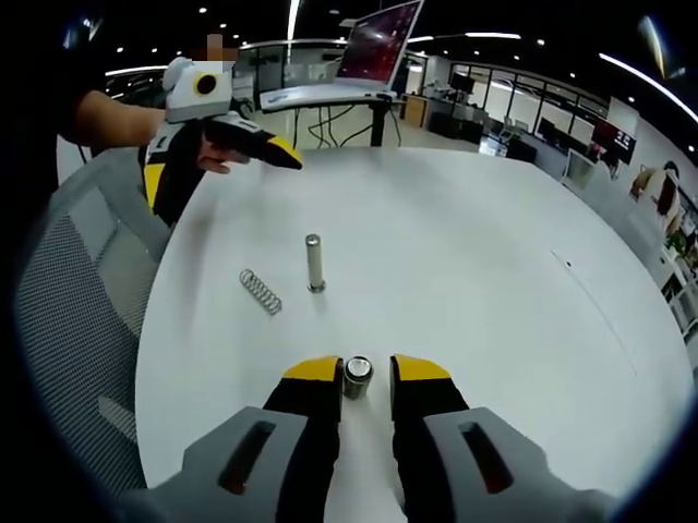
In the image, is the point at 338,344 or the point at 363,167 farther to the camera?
the point at 363,167

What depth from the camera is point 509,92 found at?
11.963 ft

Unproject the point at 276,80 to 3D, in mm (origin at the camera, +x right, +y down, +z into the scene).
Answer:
(-1916, -4110, 3942)

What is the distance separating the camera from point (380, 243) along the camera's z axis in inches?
10.54

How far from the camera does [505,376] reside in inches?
5.93

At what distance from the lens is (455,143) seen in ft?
12.874

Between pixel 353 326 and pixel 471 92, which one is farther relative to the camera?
pixel 471 92

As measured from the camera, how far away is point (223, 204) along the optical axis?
31.6 centimetres

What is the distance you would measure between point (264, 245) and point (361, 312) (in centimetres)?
13.8

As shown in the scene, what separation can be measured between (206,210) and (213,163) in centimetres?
10.3

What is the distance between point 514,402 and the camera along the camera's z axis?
0.132 meters

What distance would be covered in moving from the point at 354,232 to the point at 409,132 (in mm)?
4547

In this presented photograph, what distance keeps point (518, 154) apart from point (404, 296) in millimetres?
4846

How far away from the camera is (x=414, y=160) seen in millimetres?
500

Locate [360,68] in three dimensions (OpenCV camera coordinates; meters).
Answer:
(0.003, -0.466, 0.429)

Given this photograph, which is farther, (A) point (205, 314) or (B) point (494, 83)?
(B) point (494, 83)

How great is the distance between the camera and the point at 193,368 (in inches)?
5.39

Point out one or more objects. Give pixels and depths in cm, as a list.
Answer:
- sprung pin (358, 376): 10.4 cm
